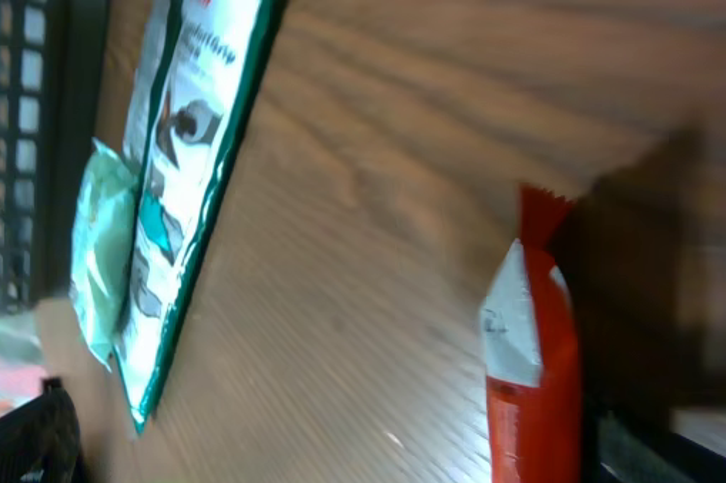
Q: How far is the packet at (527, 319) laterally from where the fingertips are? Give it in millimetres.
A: Estimate: 37 millimetres right.
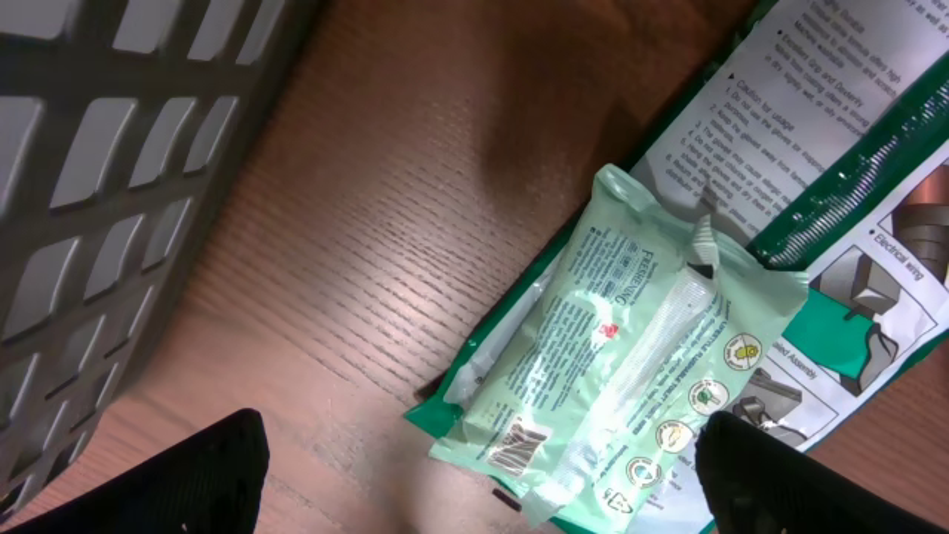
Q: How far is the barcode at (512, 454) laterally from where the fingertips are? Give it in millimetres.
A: Estimate: 14 millimetres right.
